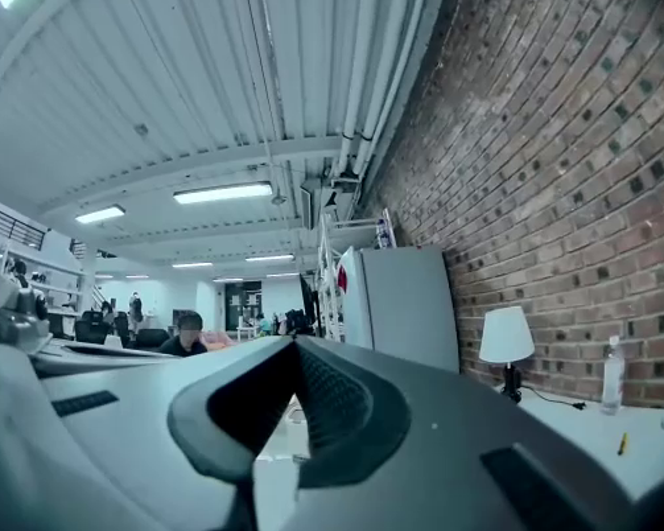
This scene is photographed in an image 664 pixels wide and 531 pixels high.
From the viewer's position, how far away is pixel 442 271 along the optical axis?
109.9 cm

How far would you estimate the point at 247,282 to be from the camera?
4.818 meters

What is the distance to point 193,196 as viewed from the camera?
1.819 metres

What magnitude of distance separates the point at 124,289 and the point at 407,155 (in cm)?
734.3

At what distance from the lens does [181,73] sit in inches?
32.39

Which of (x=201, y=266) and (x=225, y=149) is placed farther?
(x=201, y=266)

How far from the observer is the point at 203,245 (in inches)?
152.56

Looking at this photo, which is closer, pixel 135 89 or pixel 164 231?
pixel 135 89

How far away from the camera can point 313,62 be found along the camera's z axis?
1065 mm

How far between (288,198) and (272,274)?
2.158 metres

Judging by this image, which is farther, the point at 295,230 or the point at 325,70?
the point at 295,230

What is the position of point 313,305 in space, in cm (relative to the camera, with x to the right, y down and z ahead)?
(-28.2, 64.0, 314.0)

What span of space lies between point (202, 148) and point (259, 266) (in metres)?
3.253

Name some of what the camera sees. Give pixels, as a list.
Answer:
- desk (655, 437)

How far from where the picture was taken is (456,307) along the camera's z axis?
3.686 feet

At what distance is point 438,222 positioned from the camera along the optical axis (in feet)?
3.916

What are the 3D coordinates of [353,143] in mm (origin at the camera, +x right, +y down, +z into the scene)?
(247, -1204, 1790)

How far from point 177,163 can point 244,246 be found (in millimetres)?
2738
